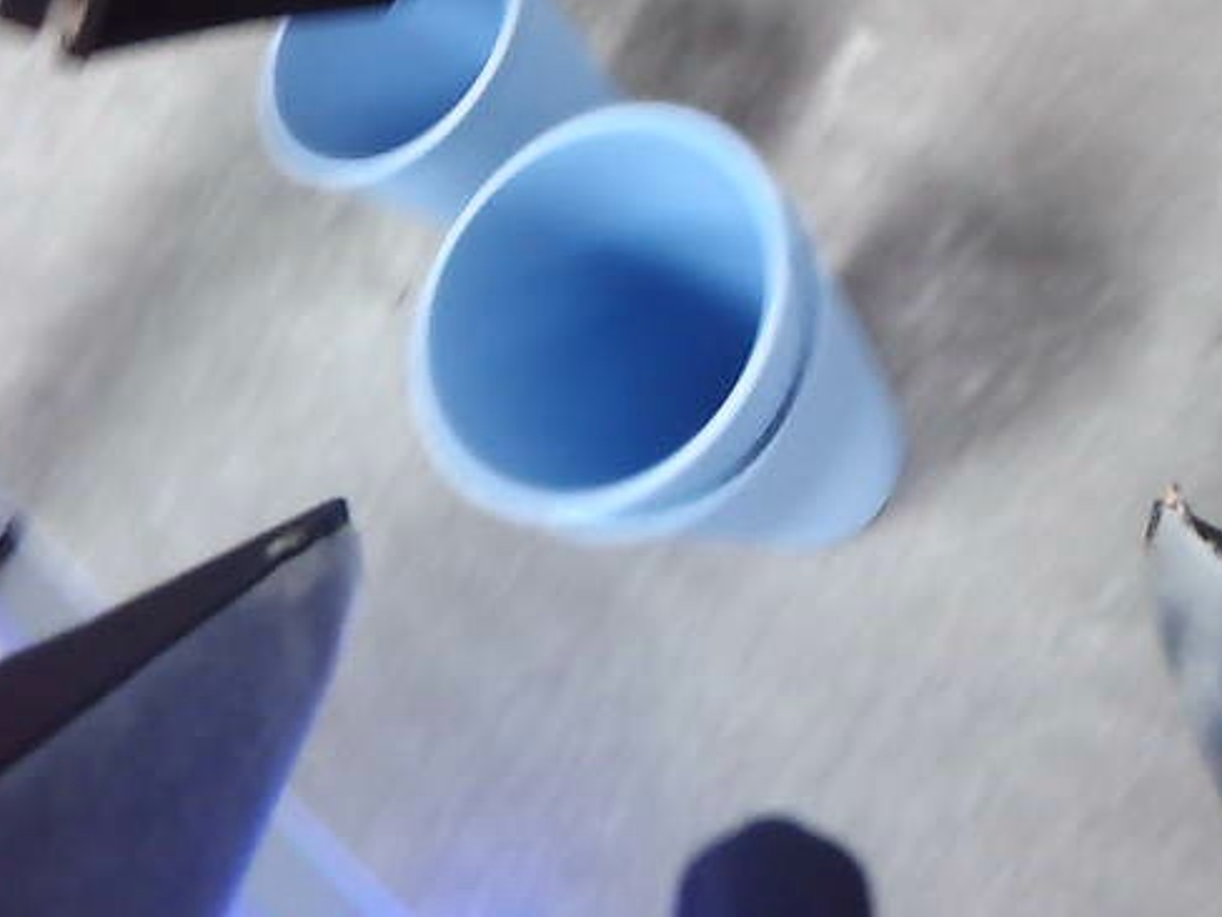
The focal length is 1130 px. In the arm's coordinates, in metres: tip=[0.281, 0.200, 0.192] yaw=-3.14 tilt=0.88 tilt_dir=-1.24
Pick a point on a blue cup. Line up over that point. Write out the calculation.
Blue cup: pixel (404, 101)
Spot straight below the gripper: (1005, 705)
Error right in the picture ≈ -0.159 m
Error up in the picture ≈ 0.175 m
Picture right, in the arm's axes = (cos(yaw), sin(yaw)) = (cos(-3.14), sin(-3.14)) = (-1.000, -0.002)
Picture up, in the arm's axes = (-sin(yaw), cos(yaw)) = (0.002, -1.000)
Move = error right × picture right + error up × picture up = -0.159 × (-1.000, -0.002) + 0.175 × (0.002, -1.000) = (0.159, -0.175) m
New position = tip + move = (0.281, 0.200) + (0.159, -0.175) = (0.440, 0.025) m
Distance to move = √(0.159² + (-0.175)²) = 0.236 m
Lined up before moving (within 0.02 m)? 0.236 ≥ 0.02, so no
